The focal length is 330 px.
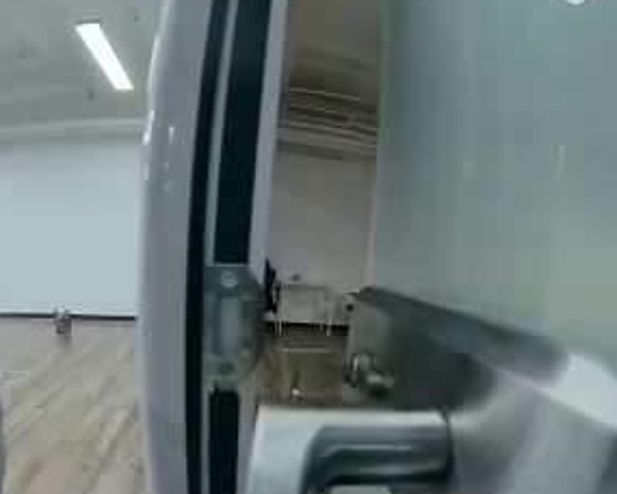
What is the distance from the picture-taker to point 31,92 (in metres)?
4.206

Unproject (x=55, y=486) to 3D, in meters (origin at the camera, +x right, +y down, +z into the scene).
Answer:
(-1.423, 1.251, 1.161)

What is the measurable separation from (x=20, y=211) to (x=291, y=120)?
4.379m

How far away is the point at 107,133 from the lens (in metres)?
4.522

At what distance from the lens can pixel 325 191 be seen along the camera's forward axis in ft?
18.031

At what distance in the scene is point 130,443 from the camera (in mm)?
1711

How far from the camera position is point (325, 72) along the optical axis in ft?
14.268

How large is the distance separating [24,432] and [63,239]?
3.493 meters

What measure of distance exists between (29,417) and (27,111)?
489.1 cm

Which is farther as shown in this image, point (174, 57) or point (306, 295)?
point (306, 295)

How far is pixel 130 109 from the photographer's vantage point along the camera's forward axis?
14.982 feet

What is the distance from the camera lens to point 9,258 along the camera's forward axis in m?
4.040

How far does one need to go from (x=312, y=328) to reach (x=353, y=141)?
298.9 cm

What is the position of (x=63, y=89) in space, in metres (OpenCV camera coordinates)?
(-3.643, -2.698, 4.332)

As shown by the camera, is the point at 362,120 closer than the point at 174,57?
No

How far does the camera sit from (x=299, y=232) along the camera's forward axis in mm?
5346

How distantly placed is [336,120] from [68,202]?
419.3cm

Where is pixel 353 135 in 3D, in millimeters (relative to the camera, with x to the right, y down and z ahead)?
(694, -1706, 5127)

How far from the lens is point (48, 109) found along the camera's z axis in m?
4.283

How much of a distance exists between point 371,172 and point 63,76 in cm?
510.4
